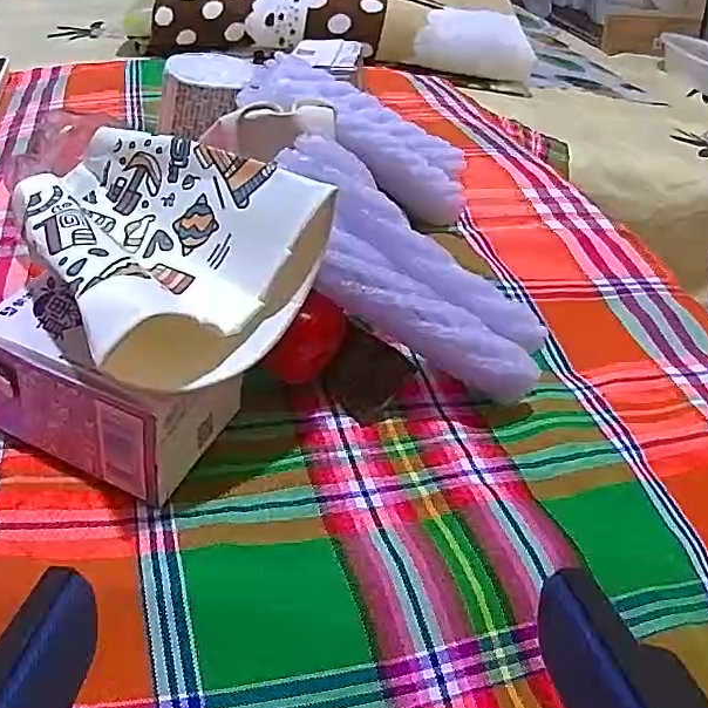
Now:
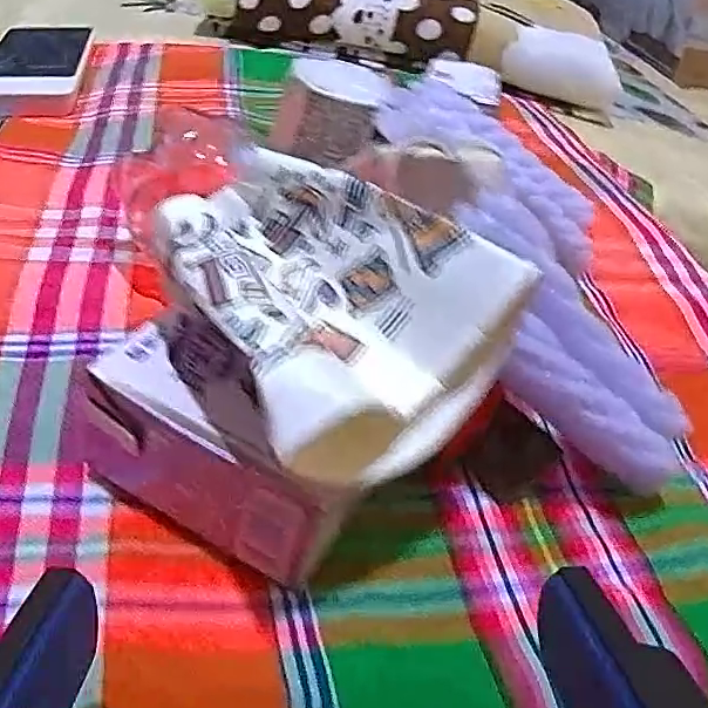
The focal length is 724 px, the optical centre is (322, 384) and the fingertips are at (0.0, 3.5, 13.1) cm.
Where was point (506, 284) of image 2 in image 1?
[307, 205]
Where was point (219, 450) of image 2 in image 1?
[69, 378]
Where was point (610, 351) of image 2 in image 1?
[454, 271]
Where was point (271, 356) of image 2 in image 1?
[88, 282]
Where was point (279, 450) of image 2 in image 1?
[98, 360]
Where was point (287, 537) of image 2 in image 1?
[136, 450]
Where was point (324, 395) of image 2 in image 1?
[132, 309]
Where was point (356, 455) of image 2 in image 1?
[175, 365]
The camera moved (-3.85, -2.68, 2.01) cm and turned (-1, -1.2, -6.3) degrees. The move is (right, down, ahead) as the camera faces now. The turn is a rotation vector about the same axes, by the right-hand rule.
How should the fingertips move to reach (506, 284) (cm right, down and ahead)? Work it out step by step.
Match in image 1: (307, 205)
Lens distortion: small
With the camera's turn undone = (307, 205) rotated by (1, 1.2, 6.3) degrees = (343, 192)
Disparity in x = 343 - 506 = -163 px
Pixels from centre = 343 - 322 = 21 px
Depth = (focal length * move right - pixels from centre * move ahead) / disparity = (724 * (-3.85) - 21 * 2.01) / (-163) = (-2787.4 - 42.21) / (-163) = -2829.61 / (-163) = 17.4 cm
Right of the camera ~ 4.6 cm
Down from the camera ~ -2.5 cm
Offset = (right, down, depth) - fingertips = (4.6, -2.5, 17.4) - (0.0, 3.5, 13.1) = (4.6, -6.0, 4.3) cm
Between the fingers? no
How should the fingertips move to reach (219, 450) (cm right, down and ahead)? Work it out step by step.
Match in image 1: (69, 378)
Lens distortion: too large to triangulate
Estimated depth ~ 16.5 cm
Right of the camera = (x - centre x) * depth / focal length = (219 - 322) * 16.5 / 724 = -2.3 cm
Down from the camera = (y - centre y) * depth / focal length = (450 - 384) * 16.5 / 724 = 1.5 cm
Offset = (right, down, depth) - fingertips = (-2.3, 1.5, 16.5) - (0.0, 3.5, 13.1) = (-2.3, -2.0, 3.4) cm
Between the fingers? no
